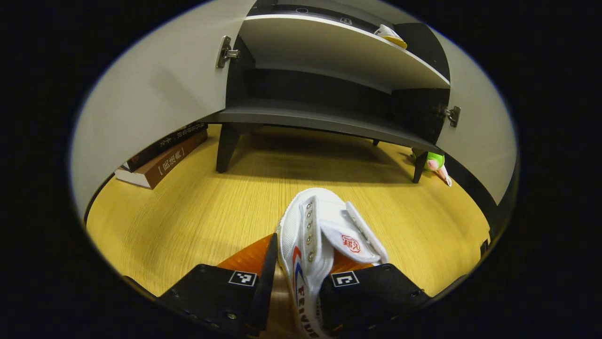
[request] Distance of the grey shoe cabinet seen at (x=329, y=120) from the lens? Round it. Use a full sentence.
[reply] The depth of the grey shoe cabinet seen at (x=329, y=120) is 0.20 m.
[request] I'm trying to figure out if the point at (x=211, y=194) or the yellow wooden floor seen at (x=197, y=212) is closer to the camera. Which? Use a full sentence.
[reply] Of the two, the point at (x=211, y=194) and the yellow wooden floor seen at (x=197, y=212), the one nearest the camera is the yellow wooden floor seen at (x=197, y=212).
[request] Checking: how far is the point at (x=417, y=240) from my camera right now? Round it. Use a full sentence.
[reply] From where the picture was taken, the point at (x=417, y=240) is about 0.18 m away.
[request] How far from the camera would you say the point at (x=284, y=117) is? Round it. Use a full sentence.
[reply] The estimated depth of the point at (x=284, y=117) from the camera is 0.19 m.
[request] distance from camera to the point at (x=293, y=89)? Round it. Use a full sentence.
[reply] The photo places the point at (x=293, y=89) at a depth of 0.40 m.
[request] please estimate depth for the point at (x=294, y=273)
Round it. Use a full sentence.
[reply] The distance from the camera to the point at (x=294, y=273) comes out to 0.10 m.
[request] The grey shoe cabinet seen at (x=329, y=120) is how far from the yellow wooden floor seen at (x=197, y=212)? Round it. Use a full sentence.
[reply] Going straight from the yellow wooden floor seen at (x=197, y=212) to the grey shoe cabinet seen at (x=329, y=120) covers 0.25 m.
